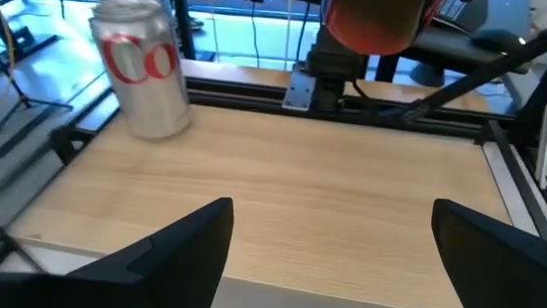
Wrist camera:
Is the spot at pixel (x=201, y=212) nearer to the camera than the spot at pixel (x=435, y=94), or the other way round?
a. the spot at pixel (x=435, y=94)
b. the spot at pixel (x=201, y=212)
b
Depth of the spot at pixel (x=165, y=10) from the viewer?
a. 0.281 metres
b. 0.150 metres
a
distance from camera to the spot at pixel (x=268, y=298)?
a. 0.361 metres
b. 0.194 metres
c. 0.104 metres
a
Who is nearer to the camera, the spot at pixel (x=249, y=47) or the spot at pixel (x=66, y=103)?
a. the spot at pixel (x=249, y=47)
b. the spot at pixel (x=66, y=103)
b
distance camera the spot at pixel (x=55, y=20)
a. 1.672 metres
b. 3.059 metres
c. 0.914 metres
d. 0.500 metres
b
